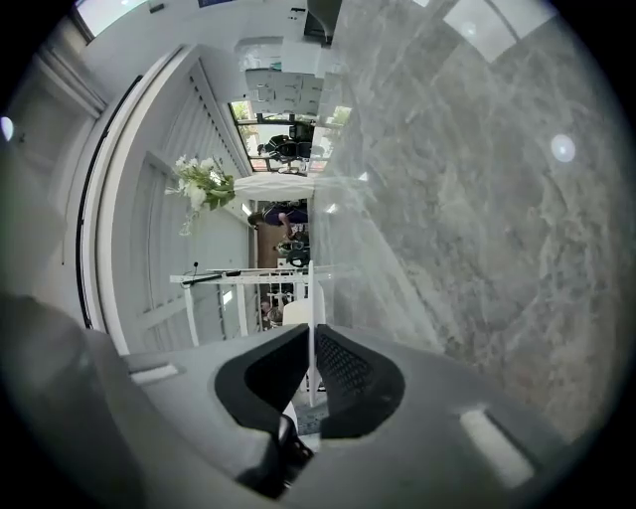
Query: How far back is point <185, 258> relative to point <220, 319>, as seen by the camera?
Result: ~0.70 m.
Query: For point <182, 255> and point <241, 176>, whose distance to the camera is larger?
Result: Point <241, 176>.
Query: Of point <297, 208> and point <446, 242>, is the latter farther from the camera? Return a boolean.
Result: False
Query: Please tell me the depth of point <235, 194> as seen from the camera.
Result: ~0.36 m.
